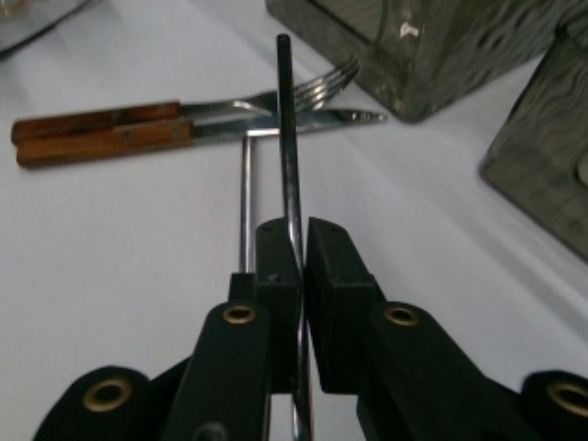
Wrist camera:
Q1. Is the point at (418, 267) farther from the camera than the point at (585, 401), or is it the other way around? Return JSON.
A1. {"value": "point at (418, 267)"}

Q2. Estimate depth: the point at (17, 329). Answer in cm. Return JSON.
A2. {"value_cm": 16.2}

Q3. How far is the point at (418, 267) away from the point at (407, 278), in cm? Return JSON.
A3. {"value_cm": 0.8}

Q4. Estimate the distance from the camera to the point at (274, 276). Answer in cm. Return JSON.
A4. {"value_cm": 7.7}

